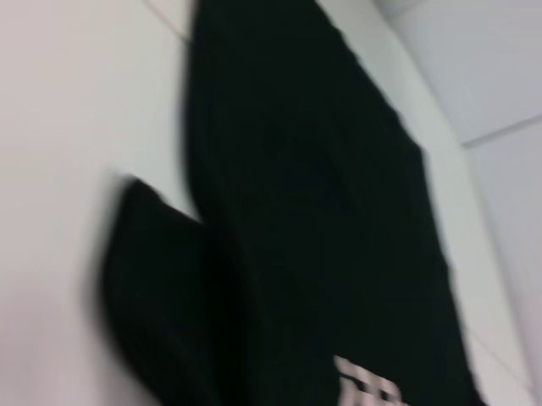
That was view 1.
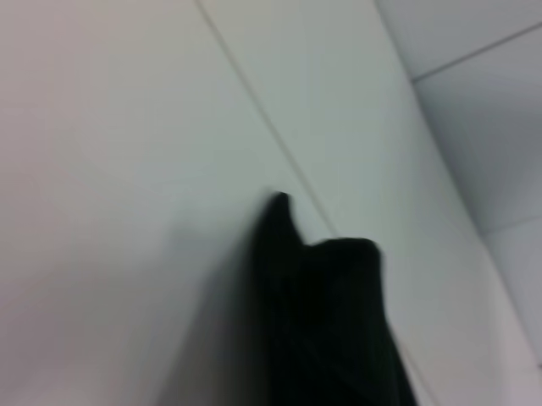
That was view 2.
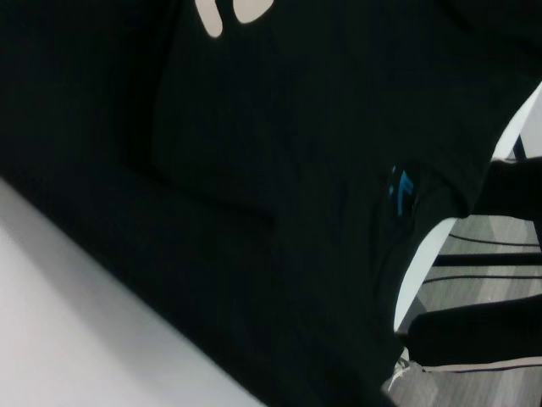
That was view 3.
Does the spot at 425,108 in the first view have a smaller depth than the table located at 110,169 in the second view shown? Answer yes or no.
no

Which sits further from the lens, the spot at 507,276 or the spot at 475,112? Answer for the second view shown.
the spot at 507,276

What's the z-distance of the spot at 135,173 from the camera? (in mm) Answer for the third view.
191mm

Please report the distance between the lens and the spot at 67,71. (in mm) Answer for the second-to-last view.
216mm

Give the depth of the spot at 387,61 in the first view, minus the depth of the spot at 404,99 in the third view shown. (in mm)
529mm

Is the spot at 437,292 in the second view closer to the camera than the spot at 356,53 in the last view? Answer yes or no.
no

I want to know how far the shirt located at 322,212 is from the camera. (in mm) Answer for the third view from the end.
446mm

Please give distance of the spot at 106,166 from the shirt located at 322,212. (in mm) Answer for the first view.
230mm

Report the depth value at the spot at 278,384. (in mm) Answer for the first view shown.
305mm

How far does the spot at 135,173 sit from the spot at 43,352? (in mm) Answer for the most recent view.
67mm

